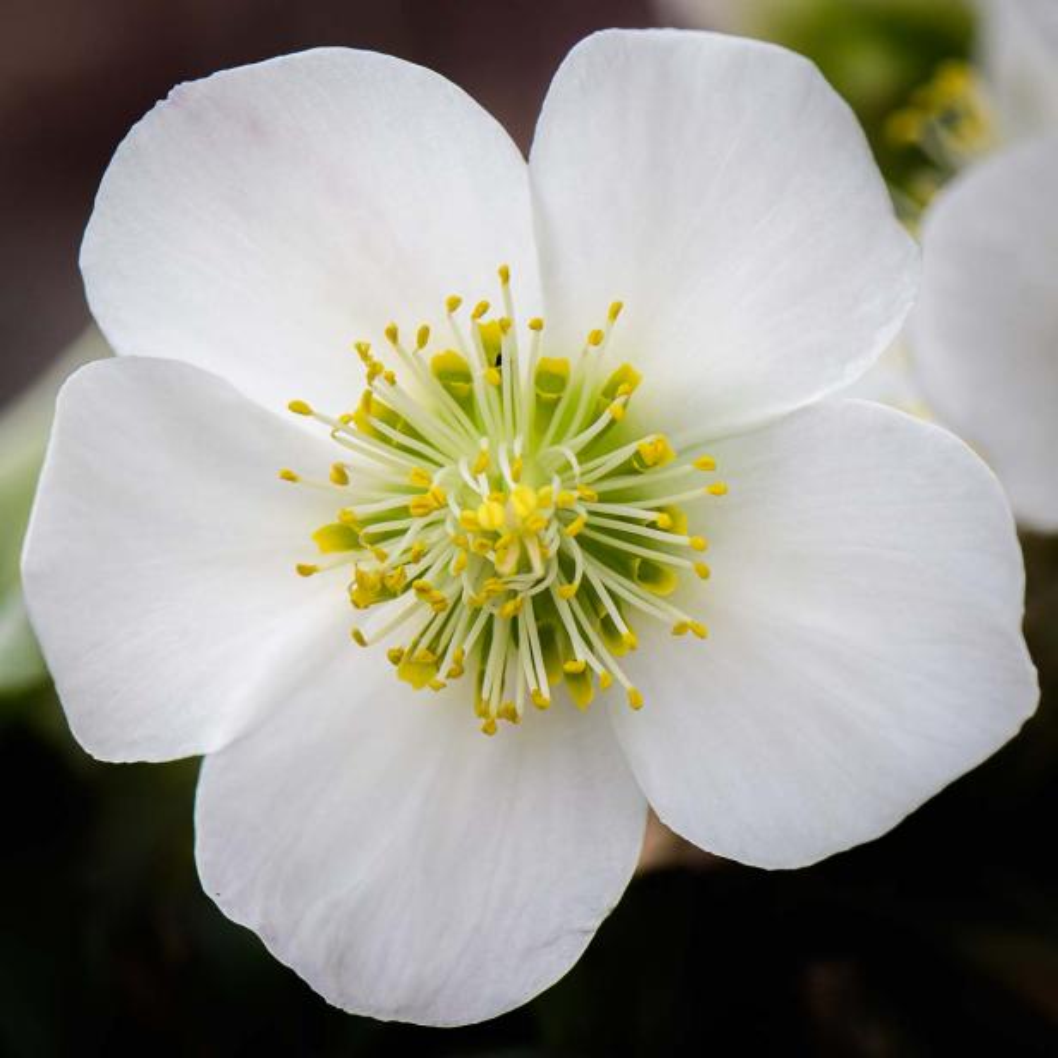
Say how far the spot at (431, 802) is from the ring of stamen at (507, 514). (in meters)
0.021 meters
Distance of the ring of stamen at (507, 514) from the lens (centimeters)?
16.4 centimeters
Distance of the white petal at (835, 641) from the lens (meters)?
0.155 meters
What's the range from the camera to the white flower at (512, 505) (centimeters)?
16.4 centimeters
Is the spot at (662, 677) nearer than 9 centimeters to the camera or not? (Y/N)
N
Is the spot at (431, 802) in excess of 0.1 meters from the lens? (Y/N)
Y
